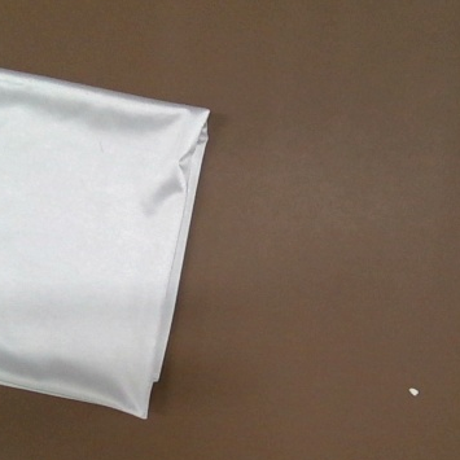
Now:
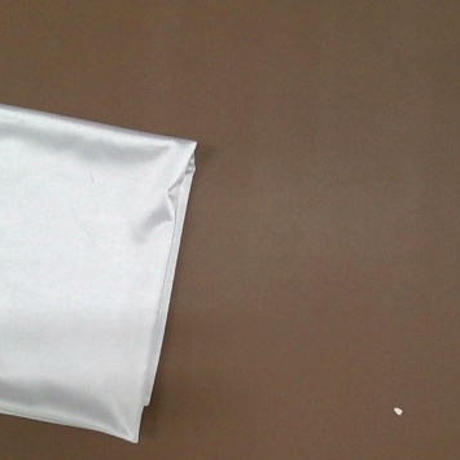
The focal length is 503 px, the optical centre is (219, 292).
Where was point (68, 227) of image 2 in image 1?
[76, 198]
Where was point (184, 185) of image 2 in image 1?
[196, 156]
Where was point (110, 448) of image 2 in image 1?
[119, 424]
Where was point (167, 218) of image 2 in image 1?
[178, 190]
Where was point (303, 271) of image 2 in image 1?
[319, 246]
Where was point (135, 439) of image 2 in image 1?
[144, 416]
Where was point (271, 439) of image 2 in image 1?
[282, 418]
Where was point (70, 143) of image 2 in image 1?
[79, 111]
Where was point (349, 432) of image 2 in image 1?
[362, 412]
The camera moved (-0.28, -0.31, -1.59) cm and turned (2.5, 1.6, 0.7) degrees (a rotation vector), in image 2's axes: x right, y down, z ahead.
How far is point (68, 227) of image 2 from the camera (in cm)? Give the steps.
Match in image 1: (76, 198)
Lens distortion: small
With the camera's turn undone = (76, 198) rotated by (-2.5, -1.6, -0.7) degrees = (61, 222)
Shift in x = 61 - 68 = -7 px, too small to triangulate
Depth by eye ~ 57.0 cm
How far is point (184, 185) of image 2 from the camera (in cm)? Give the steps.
Match in image 1: (196, 156)
Lens distortion: small
With the camera's turn undone = (196, 156) rotated by (-2.5, -1.6, -0.7) degrees = (181, 179)
Shift in y = 179 - 185 = -6 px, too small to triangulate
Depth by eye ~ 56.6 cm
